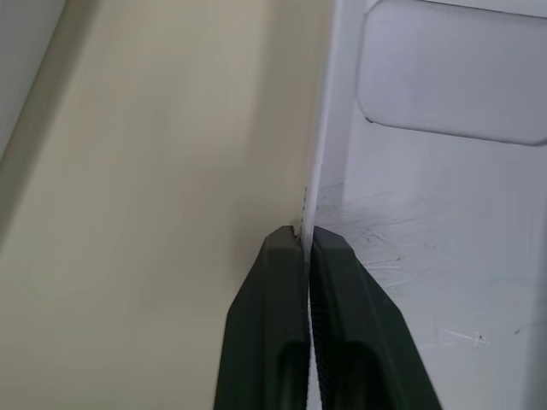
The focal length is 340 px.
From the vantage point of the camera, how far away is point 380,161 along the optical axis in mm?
107

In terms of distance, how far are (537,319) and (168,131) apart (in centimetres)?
12.9

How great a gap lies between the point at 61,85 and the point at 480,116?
138mm

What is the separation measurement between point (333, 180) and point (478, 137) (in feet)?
0.162

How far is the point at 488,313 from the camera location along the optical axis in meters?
0.103

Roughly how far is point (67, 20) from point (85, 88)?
2.4 cm

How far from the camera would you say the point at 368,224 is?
0.105 meters

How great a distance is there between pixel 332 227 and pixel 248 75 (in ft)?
0.186

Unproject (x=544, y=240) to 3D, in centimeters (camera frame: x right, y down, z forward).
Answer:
(8.6, 1.1, 10.4)

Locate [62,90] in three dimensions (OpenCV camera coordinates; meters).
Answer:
(-0.068, -0.038, 0.110)

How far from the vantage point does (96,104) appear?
110 millimetres

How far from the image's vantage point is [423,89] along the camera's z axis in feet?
0.358

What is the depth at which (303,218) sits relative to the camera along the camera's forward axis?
99mm

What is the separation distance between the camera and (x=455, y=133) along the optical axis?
108mm

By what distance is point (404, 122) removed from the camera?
108 mm

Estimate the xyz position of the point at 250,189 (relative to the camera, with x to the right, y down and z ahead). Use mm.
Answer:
(-6, -5, 108)

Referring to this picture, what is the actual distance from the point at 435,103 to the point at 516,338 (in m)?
0.077

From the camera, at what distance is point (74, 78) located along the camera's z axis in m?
0.110
